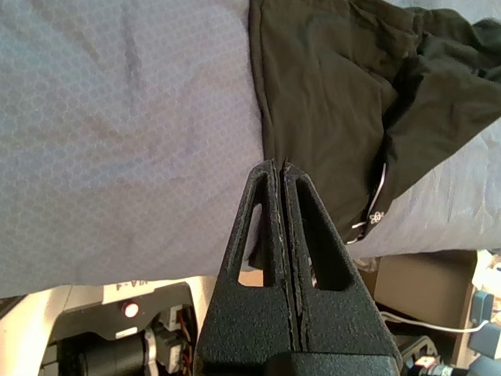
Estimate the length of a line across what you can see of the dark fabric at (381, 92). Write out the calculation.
Physical size ~ 28.2 cm
Opposite edges: (347, 240), (401, 9)
Size in the image = sqrt((401 - 347)**2 + (240 - 9)**2) = 237 px
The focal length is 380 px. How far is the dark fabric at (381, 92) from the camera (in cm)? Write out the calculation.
Depth = focal length * physical size / size in the image = 380 * 28.2 / 237 = 45.2 cm
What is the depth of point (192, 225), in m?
0.333
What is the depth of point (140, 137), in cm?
27.9
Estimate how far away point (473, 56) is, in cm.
47.6
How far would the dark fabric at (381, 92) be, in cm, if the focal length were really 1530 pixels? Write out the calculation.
Depth = focal length * physical size / size in the image = 1530 * 28.2 / 237 = 182.1 cm
